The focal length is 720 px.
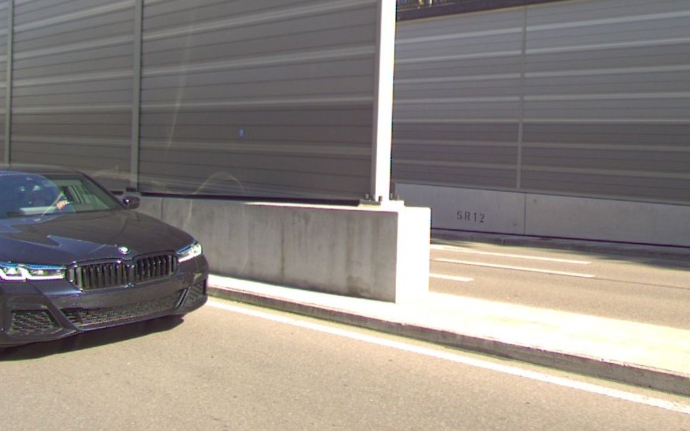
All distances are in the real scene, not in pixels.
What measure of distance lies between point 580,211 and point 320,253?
8792mm

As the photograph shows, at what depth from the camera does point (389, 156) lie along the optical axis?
6992mm

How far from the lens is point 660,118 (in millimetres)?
13199

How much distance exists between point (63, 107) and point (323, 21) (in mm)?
6592

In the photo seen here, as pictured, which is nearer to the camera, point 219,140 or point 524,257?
point 219,140

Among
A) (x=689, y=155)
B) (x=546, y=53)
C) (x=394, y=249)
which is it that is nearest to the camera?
(x=394, y=249)

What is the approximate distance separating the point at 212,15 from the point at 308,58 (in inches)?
79.9

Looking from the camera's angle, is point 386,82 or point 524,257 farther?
point 524,257

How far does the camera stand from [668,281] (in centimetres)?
965

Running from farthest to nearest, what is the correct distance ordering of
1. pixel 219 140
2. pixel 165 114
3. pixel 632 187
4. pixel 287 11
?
pixel 632 187 > pixel 165 114 > pixel 219 140 > pixel 287 11

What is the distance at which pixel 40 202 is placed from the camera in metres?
8.11

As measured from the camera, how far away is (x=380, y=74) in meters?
6.91

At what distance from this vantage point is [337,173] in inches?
293

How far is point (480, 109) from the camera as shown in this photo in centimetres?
1616

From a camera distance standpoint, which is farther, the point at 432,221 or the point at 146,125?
the point at 146,125

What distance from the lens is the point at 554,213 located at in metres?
15.0

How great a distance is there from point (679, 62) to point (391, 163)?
28.2 ft

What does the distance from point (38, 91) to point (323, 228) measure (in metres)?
8.07

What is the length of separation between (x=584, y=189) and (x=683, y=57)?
325 centimetres

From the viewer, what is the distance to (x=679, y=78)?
12.9m

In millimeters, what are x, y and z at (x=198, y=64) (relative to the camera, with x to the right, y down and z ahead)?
(-1879, -1901, 9344)

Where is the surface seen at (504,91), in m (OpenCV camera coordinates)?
(3.63, -2.73, 15.83)

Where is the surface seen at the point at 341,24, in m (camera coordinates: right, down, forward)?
(-0.04, -1.92, 7.31)
